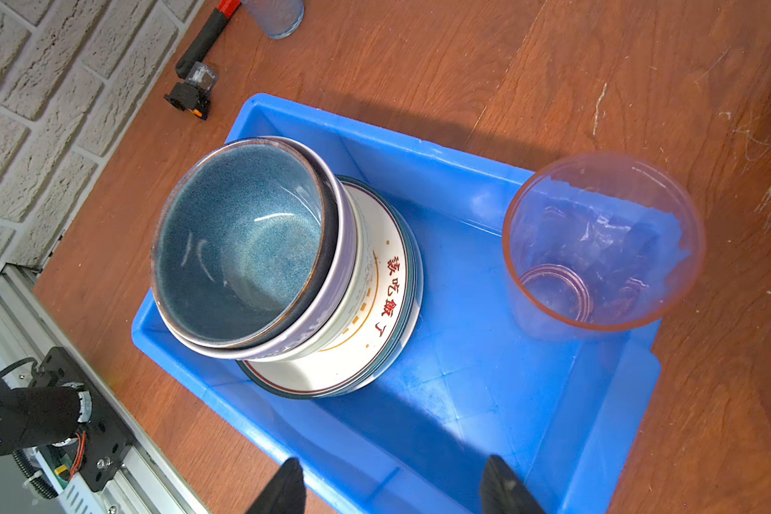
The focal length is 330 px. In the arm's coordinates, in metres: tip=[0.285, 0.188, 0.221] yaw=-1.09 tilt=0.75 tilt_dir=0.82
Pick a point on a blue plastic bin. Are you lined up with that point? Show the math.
Blue plastic bin: at (449, 407)
Where the gripper would land if it went straight down: (460, 403)
Offset right in the picture ≈ -0.010 m
Offset up in the picture ≈ -0.004 m
Picture right, in the arm's axes = (cos(yaw), sin(yaw)) = (cos(-1.09), sin(-1.09)) = (0.462, -0.887)
Picture up, in the arm's axes = (-sin(yaw), cos(yaw)) = (0.887, 0.462)
Move = offset right · picture right + offset up · picture up = -0.010 · (0.462, -0.887) + (-0.004) · (0.887, 0.462) = (-0.008, 0.007) m
Goal = tip + move = (0.285, 0.188) + (-0.008, 0.007) = (0.277, 0.195) m
Length of the move = √((-0.008)² + 0.007²) = 0.011 m
Lined up (within 0.02 m)? 0.011 < 0.02, so yes
